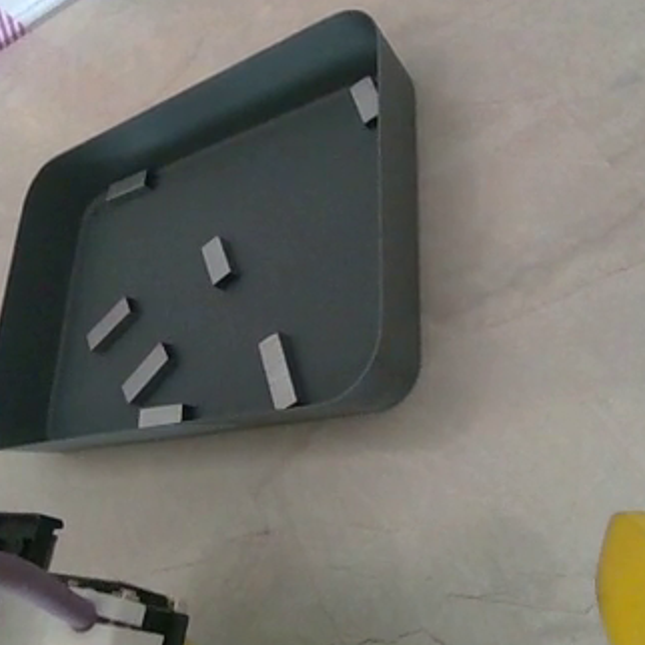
Which side, left or right, should the arm veer to deliberately nudge the staples @ x=219, y=259? Answer: Left
Panning which way, right or left, would be a mistake if you want the staples @ x=219, y=259 centred in the shot? Answer: Right
